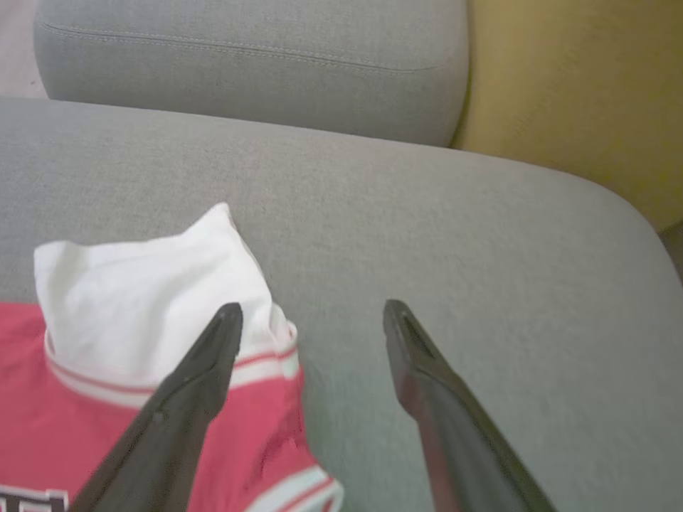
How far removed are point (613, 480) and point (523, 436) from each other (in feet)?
0.197

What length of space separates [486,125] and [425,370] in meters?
0.433

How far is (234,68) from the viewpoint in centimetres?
41.9

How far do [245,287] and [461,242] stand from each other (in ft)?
0.540

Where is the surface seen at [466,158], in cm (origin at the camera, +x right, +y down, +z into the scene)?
(10.8, -8.5, 32.6)

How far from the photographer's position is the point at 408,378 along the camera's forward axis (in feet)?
0.274

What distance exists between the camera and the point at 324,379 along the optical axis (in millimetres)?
204

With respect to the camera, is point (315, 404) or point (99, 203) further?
point (99, 203)

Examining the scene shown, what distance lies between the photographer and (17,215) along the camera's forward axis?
0.752 feet

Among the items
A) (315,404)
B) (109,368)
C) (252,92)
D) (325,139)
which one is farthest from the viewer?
(252,92)

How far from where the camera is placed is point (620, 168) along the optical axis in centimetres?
40.5

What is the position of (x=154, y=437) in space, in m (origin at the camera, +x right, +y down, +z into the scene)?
(-0.035, 0.034, 0.059)

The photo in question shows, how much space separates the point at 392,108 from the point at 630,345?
341 mm

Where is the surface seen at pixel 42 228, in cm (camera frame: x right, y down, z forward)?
(-20.9, -2.0, 22.6)

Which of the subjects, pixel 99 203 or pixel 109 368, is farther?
pixel 99 203

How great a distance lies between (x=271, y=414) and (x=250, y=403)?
0.48 inches

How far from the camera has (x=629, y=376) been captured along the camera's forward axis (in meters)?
0.241

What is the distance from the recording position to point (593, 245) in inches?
11.57

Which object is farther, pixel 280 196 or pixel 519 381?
pixel 280 196

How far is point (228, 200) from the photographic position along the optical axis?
259 millimetres

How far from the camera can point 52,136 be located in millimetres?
274

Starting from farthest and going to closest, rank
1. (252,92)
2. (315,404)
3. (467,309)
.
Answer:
1. (252,92)
2. (467,309)
3. (315,404)
